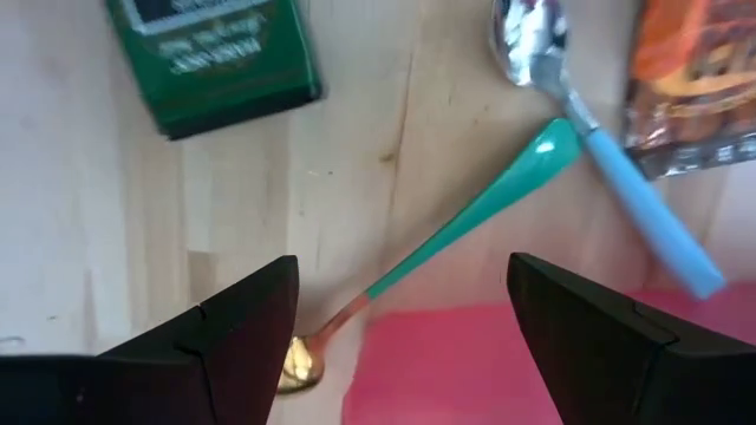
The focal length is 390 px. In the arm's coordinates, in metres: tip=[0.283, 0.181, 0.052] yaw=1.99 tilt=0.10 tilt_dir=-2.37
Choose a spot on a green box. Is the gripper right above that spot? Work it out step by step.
Green box: pixel (213, 53)
Where the gripper would land: (405, 216)
Gap right in the image ≈ -0.063 m
Gap up in the image ≈ 0.062 m
Image right, in the arm's axes = (cos(yaw), sin(yaw)) = (cos(1.99), sin(1.99)) = (-0.407, 0.913)
Image up, in the arm's axes = (-sin(yaw), cos(yaw)) = (-0.913, -0.407)
Move = gap right · image right + gap up · image up = -0.063 · (-0.407, 0.913) + 0.062 · (-0.913, -0.407) = (-0.031, -0.083) m
New position = tip + move = (0.283, 0.181) + (-0.031, -0.083) = (0.252, 0.098) m
Length of the move = √((-0.031)² + (-0.083)²) = 0.089 m
Lined up (within 0.02 m)? 0.089 ≥ 0.02, so no
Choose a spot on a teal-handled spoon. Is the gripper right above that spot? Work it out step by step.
Teal-handled spoon: pixel (474, 218)
Where the gripper would land: (405, 216)
Gap right in the image ≈ 0.028 m
Gap up in the image ≈ 0.002 m
Image right, in the arm's axes = (cos(yaw), sin(yaw)) = (cos(1.99), sin(1.99)) = (-0.407, 0.913)
Image up, in the arm's axes = (-sin(yaw), cos(yaw)) = (-0.913, -0.407)
Move = gap right · image right + gap up · image up = 0.028 · (-0.407, 0.913) + 0.002 · (-0.913, -0.407) = (-0.013, 0.025) m
New position = tip + move = (0.283, 0.181) + (-0.013, 0.025) = (0.270, 0.206) m
Length of the move = √((-0.013)² + 0.025²) = 0.028 m
Lined up (within 0.02 m)? 0.028 ≥ 0.02, so no
